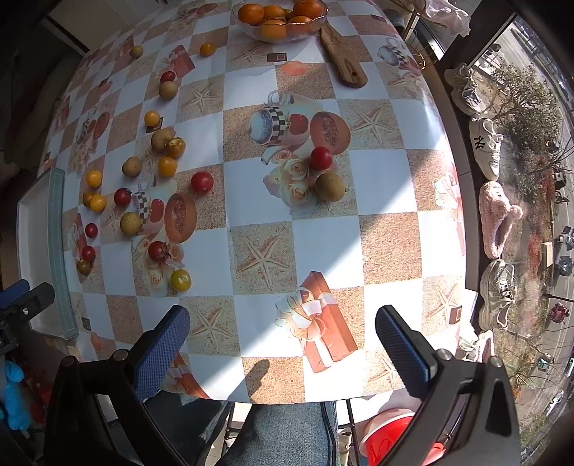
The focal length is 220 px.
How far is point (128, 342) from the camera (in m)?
0.220
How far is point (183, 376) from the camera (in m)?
0.211
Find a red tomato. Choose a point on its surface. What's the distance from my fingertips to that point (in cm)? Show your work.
Where the fingertips would meet: at (283, 305), depth ≈ 12.9 cm
Red tomato: at (321, 157), depth ≈ 18.6 cm
Forward = object depth - fingertip depth = 18.6 - 12.9 = 5.7 cm
Right of the fingertips ≈ 3.5 cm
Down from the fingertips ≈ -11.5 cm
Straight-line distance = √(forward² + right² + down²) = √(5.7² + 3.5² + (-11.5)²) = 13.3 cm
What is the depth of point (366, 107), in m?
0.196
